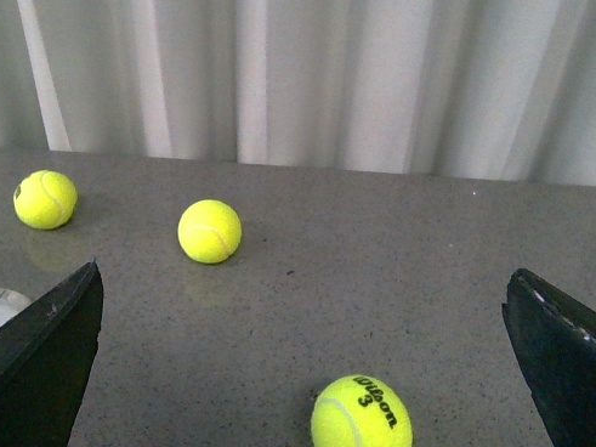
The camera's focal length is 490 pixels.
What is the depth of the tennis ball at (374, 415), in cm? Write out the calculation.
Real size ≈ 6.5 cm
Opposite edges: (312, 415), (408, 415)
Size in pixels = 408 - 312 = 96 px
Depth = focal length * real size / size in pixels = 490 * 6.5 / 96 = 33.2 cm
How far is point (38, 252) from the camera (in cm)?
54.3
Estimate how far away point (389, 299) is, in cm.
49.3
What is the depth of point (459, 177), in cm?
74.3
